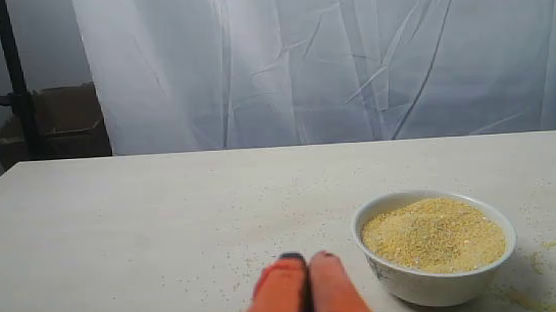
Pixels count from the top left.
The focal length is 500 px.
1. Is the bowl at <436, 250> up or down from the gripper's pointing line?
down
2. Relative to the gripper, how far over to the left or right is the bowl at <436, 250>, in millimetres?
right by 102 millimetres
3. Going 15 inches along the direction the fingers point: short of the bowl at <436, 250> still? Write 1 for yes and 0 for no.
0
